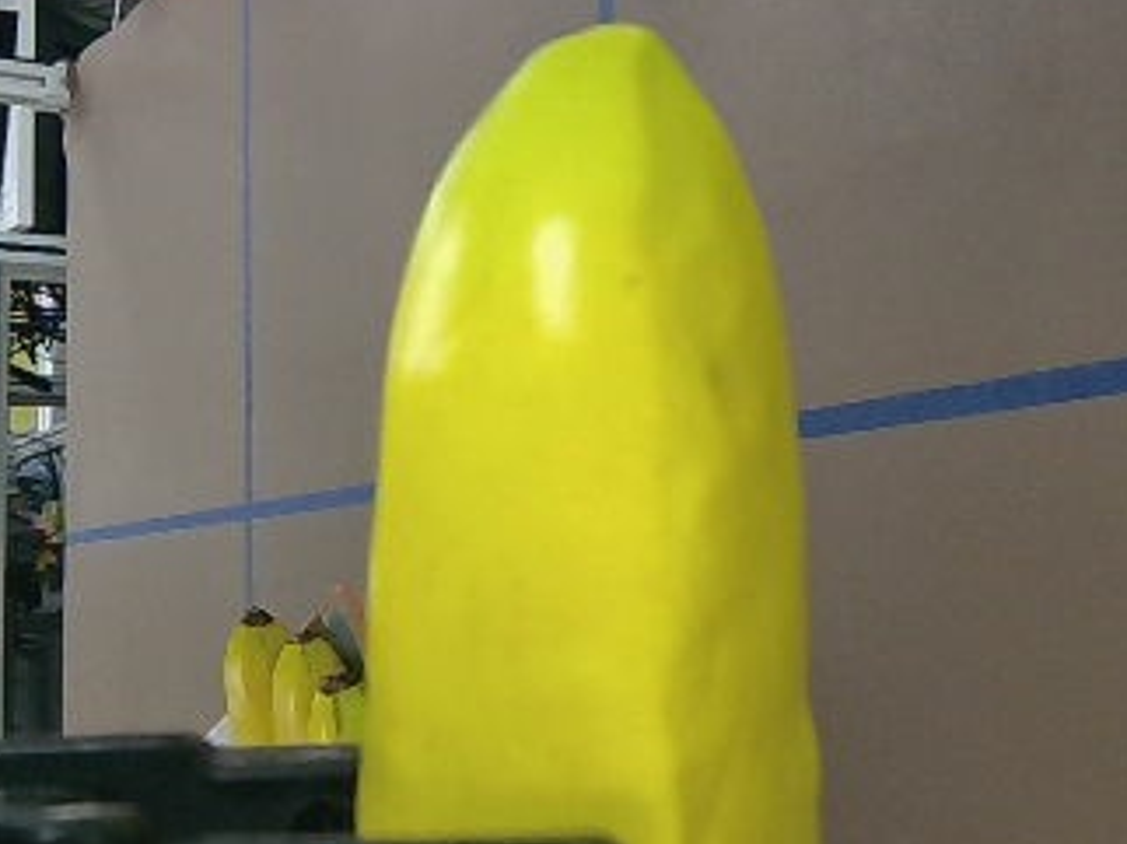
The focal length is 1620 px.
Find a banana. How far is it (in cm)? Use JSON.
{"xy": [589, 488], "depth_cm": 12.8}
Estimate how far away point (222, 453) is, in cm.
103.9
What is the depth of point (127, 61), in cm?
125.0
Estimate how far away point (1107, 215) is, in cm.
46.0
